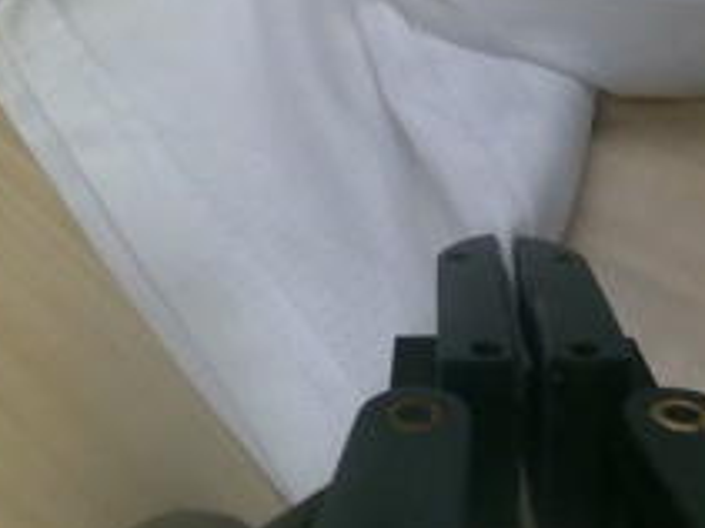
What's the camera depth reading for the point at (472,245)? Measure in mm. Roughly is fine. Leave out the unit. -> 97
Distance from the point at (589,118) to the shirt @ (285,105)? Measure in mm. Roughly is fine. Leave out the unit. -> 63
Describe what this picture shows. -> A dark gripper with its jaws close together is over a piece of white fabric lying on a light wood-look surface.
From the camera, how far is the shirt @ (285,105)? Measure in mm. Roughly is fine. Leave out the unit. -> 152
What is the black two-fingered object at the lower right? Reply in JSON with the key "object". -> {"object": "robot gripper"}
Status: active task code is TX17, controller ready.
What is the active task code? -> The active task code is TX17.
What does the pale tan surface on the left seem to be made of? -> Wood or wood-look laminate
